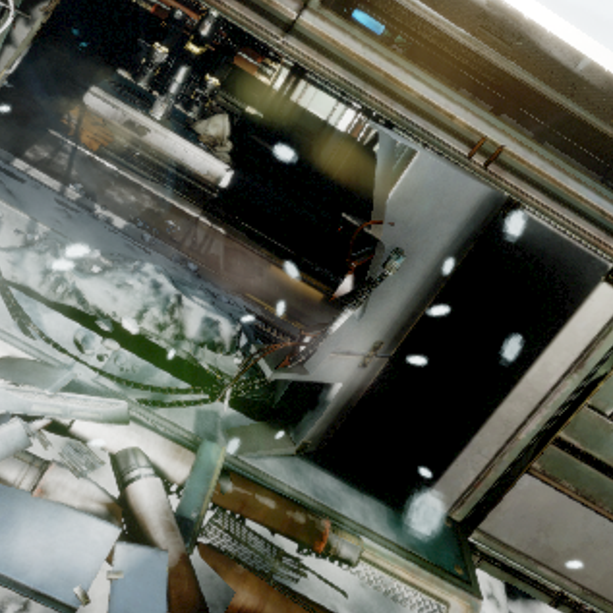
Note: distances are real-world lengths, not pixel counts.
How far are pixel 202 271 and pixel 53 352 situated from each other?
349 centimetres

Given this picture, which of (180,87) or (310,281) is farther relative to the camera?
(180,87)

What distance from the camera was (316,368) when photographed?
469 centimetres

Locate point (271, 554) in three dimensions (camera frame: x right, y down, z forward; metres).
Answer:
(-0.24, 1.63, 4.55)

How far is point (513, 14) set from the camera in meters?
6.56

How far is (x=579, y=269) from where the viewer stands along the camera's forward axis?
16.2ft

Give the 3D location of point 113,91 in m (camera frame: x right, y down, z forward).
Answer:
(-3.57, -3.99, 10.87)

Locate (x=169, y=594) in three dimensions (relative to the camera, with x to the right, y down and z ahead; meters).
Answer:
(-0.79, 1.60, 3.84)

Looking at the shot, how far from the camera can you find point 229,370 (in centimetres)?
585

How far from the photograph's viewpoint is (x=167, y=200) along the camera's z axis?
30.9 ft

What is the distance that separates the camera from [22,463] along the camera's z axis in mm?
3890

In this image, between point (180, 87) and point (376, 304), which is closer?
point (376, 304)

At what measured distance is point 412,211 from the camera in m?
4.06

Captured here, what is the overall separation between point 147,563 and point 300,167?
1012 cm

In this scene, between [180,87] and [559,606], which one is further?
[180,87]

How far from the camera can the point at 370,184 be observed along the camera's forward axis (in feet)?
42.7

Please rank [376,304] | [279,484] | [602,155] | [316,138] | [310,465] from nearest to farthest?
1. [376,304]
2. [279,484]
3. [310,465]
4. [602,155]
5. [316,138]

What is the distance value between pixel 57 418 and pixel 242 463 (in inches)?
55.5

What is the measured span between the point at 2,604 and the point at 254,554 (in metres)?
1.71

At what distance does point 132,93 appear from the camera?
1142cm

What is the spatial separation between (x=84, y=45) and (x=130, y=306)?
9333 millimetres

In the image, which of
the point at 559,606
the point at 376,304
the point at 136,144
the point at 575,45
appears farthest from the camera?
the point at 136,144

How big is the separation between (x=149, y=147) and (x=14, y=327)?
6722 millimetres
